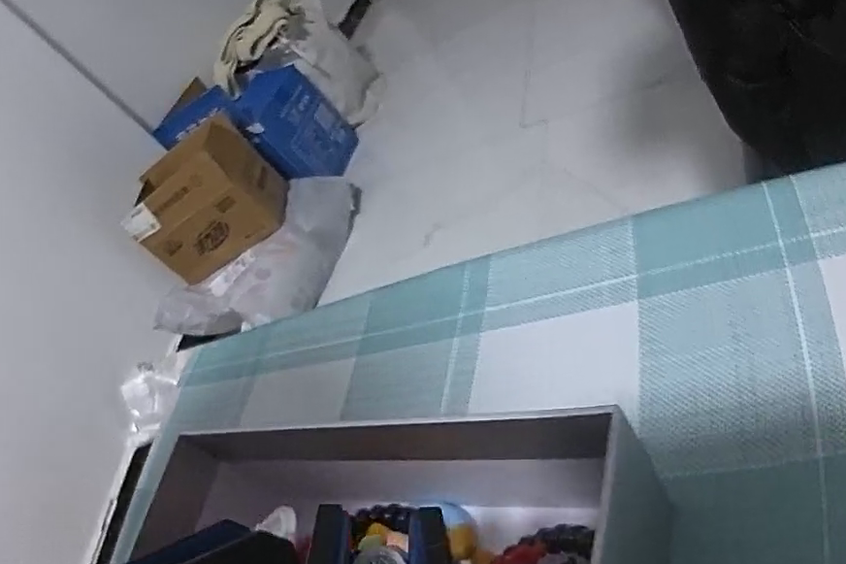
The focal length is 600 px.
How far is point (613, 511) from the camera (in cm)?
11.8
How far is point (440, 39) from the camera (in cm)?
154.9
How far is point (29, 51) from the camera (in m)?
0.999
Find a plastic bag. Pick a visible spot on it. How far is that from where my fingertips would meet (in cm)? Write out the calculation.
Where the fingertips would meet: pixel (384, 534), depth ≈ 12.9 cm
Plastic bag: pixel (281, 276), depth ≈ 108.6 cm
Forward = object depth - fingertip depth = 108.6 - 12.9 = 95.7 cm
Right of the fingertips ≈ -18.1 cm
Down from the fingertips ≈ -20.9 cm
Straight-line distance = √(forward² + right² + down²) = √(95.7² + (-18.1)² + (-20.9)²) = 99.6 cm
